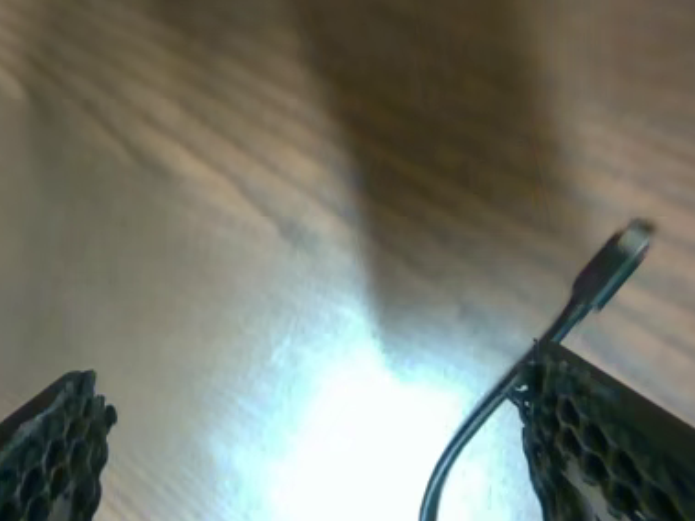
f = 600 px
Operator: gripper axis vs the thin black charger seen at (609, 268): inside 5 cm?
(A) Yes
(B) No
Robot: B
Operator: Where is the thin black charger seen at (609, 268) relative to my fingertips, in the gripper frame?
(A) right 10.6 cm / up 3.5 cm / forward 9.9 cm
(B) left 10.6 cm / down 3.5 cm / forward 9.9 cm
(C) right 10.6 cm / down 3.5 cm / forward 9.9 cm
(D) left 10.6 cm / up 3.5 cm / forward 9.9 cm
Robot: C
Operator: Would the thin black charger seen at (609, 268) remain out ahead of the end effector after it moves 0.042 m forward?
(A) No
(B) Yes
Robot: B
